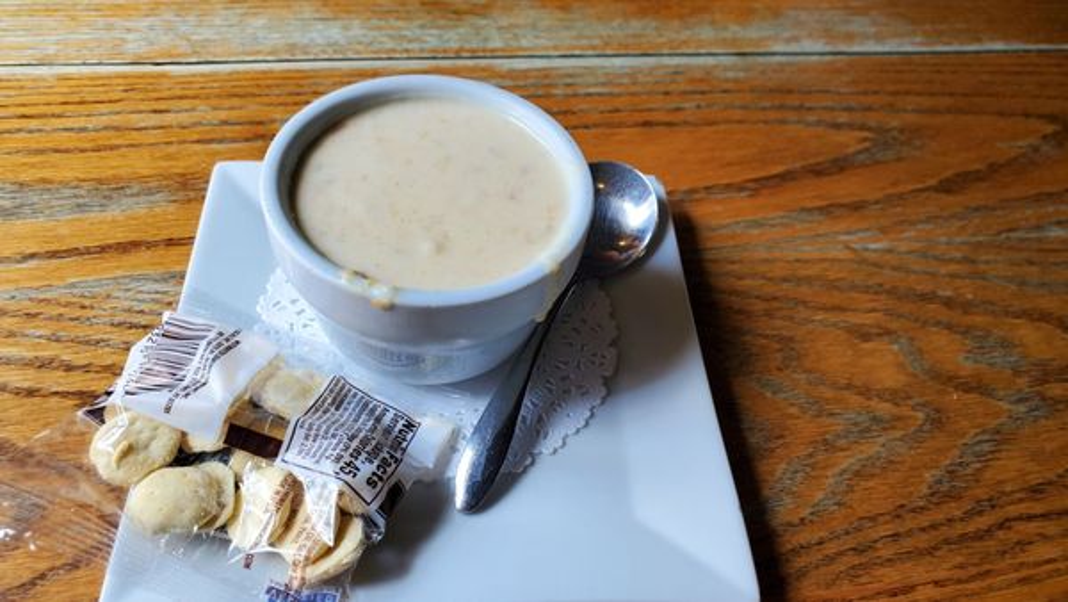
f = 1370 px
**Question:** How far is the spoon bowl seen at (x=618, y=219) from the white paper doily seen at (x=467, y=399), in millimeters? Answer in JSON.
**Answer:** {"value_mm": 94}

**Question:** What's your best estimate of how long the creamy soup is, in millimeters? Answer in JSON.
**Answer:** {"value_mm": 83}

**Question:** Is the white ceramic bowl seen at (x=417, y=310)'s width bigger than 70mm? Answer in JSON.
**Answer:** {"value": true}

